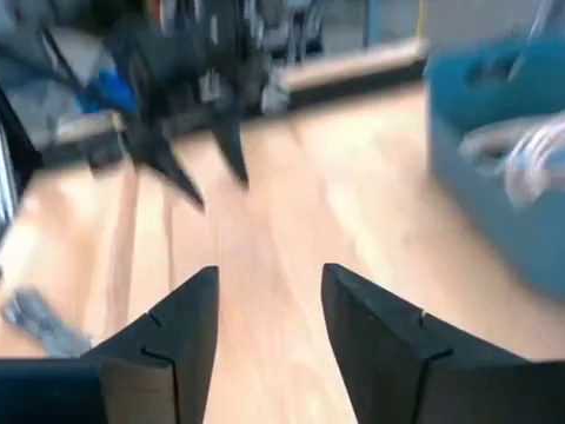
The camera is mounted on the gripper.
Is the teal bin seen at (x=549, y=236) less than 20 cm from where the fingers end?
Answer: No
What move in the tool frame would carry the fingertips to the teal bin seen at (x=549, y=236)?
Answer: Right by 21.7 cm, down by 5.3 cm, forward by 15.3 cm
